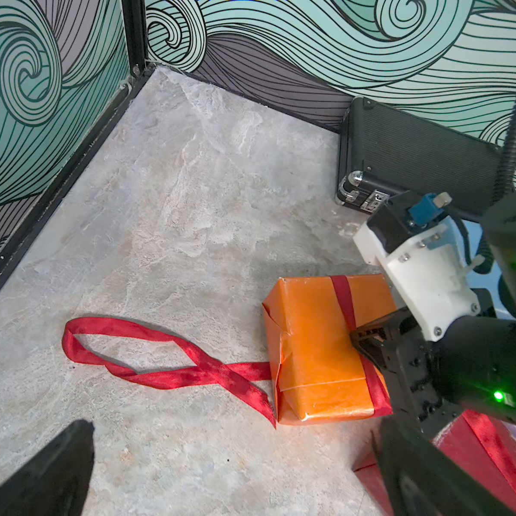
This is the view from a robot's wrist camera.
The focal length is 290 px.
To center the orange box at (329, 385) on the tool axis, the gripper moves 8.7cm to the right and 12.8cm down.
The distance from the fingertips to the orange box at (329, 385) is 20.2cm.
